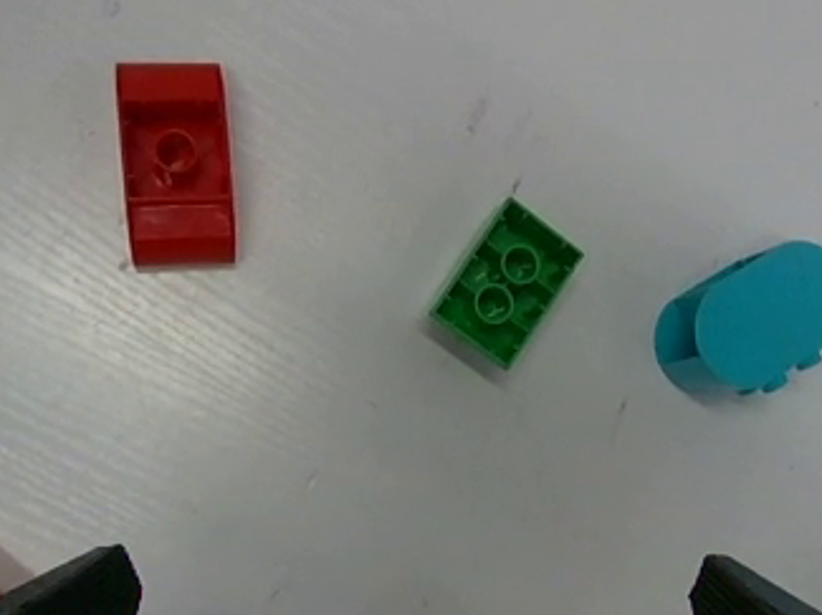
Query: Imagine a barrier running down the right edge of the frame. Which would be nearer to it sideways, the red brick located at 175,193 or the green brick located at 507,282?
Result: the green brick
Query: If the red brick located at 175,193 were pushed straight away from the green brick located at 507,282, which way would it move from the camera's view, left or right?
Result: left
